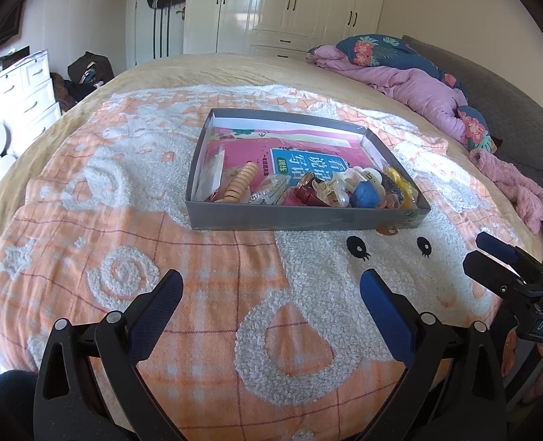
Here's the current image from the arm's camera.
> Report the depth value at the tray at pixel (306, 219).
0.215m
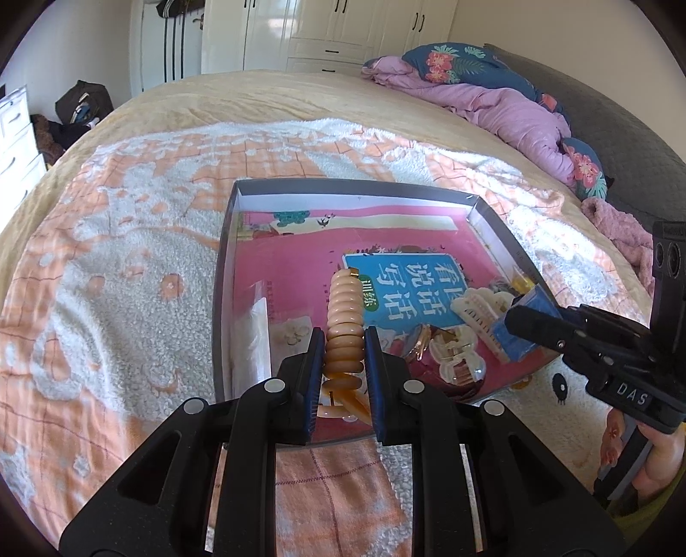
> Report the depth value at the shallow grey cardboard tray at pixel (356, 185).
0.269m
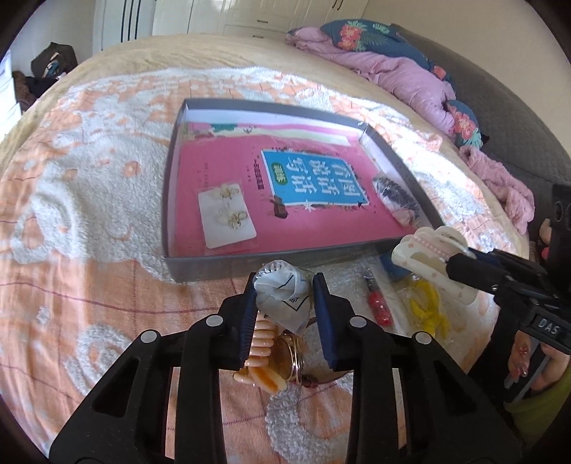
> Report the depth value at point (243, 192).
0.206m
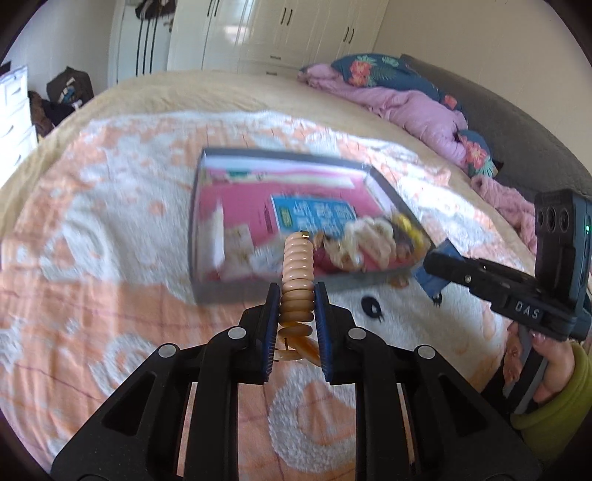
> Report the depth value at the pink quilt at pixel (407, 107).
0.980m
